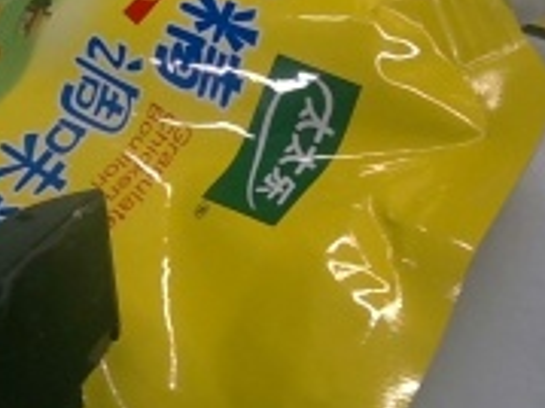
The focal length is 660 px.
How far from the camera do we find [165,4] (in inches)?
5.50

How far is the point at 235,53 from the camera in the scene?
0.13m

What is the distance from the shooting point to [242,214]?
0.404 ft

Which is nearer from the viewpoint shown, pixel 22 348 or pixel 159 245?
pixel 22 348

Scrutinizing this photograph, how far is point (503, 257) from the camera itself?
13.3 cm

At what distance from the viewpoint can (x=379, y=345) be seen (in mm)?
112

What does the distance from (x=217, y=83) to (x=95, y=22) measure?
35 millimetres

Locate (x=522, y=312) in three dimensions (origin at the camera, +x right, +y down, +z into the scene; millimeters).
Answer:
(50, 22, 127)

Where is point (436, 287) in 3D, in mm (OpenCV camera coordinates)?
(29, 15, 114)

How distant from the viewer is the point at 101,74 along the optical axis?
0.465 ft

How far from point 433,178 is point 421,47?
0.03m

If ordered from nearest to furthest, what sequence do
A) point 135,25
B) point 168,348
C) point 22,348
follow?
point 22,348, point 168,348, point 135,25

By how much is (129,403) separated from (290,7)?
76 millimetres

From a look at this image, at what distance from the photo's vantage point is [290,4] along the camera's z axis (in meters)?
0.13

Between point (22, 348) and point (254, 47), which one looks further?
point (254, 47)

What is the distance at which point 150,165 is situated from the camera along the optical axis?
131 millimetres

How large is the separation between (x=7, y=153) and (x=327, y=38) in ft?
0.23

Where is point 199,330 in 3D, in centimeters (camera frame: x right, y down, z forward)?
(-1.2, 2.2, 12.0)

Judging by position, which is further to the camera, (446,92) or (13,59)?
(13,59)

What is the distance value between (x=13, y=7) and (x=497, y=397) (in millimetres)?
139

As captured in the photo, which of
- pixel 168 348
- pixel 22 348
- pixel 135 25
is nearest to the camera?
pixel 22 348

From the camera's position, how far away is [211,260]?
12.3cm

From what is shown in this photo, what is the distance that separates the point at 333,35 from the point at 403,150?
25 mm
